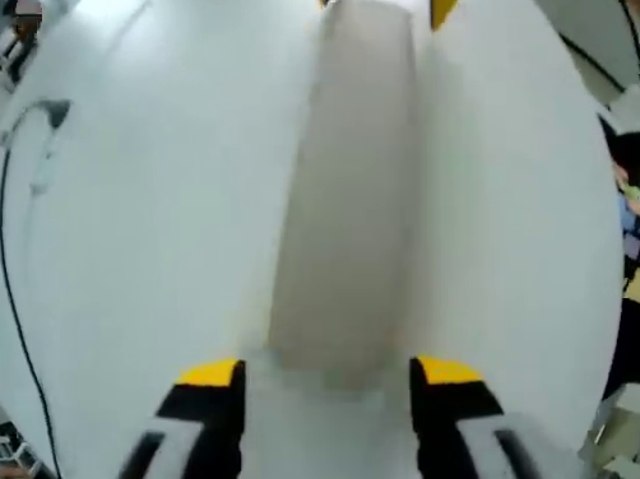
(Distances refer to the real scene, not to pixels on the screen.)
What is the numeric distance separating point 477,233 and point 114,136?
10.58 inches

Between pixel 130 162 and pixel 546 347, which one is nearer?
pixel 546 347

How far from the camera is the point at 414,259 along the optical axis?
131 millimetres

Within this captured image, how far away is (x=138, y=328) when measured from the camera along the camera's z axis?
0.439 feet

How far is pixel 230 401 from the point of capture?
73 millimetres

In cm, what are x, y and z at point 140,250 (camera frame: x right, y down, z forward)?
(-11.3, 0.6, 14.0)

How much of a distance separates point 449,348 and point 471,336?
0.048 ft

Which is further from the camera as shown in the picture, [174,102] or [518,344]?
[174,102]

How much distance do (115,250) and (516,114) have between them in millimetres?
302

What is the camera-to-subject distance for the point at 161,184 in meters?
0.145

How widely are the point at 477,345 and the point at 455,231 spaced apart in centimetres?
6.7

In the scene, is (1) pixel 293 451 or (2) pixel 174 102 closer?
(1) pixel 293 451

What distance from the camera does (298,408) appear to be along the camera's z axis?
0.405 feet

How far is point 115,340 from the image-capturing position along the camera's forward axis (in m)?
0.133

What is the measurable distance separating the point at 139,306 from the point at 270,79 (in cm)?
16.9

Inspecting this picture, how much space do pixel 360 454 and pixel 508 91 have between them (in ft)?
0.898

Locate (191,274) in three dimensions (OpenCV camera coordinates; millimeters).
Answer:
(-72, 19, 136)

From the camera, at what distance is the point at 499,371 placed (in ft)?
0.389

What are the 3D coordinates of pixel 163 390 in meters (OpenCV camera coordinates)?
(-0.100, 0.095, 0.127)

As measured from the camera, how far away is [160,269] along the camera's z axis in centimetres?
13.8

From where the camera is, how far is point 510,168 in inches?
5.34
